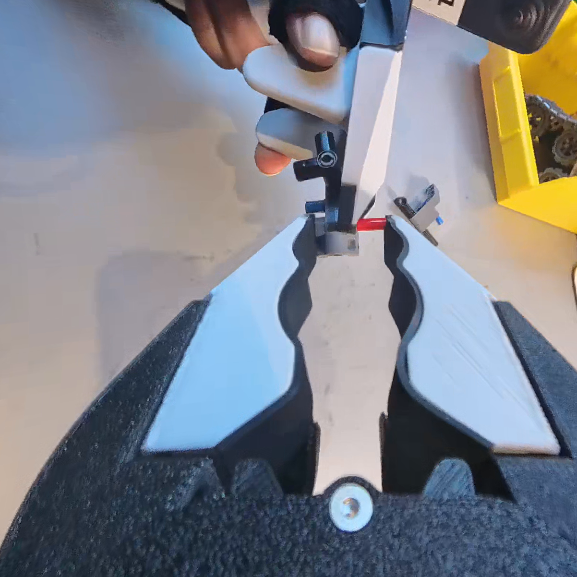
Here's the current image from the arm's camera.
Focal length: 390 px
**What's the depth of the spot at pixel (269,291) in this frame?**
99 millimeters

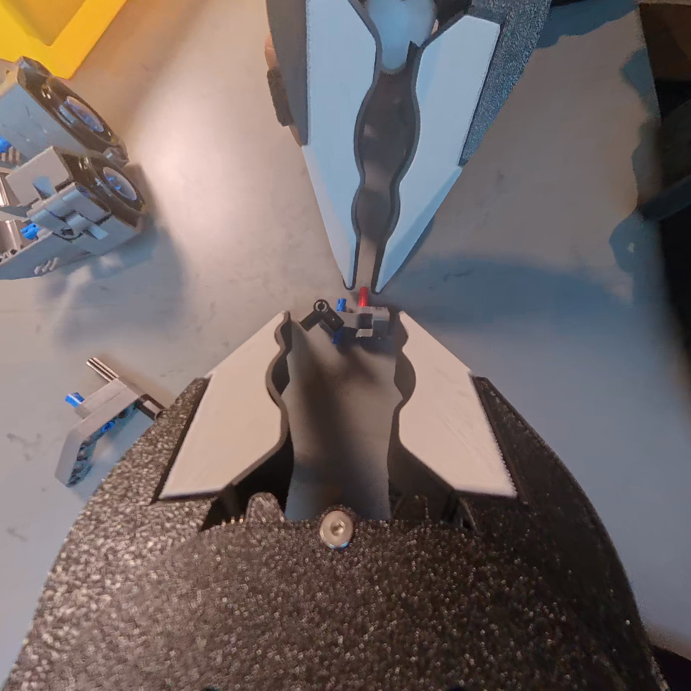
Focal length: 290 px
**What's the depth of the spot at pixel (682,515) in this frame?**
136 millimeters

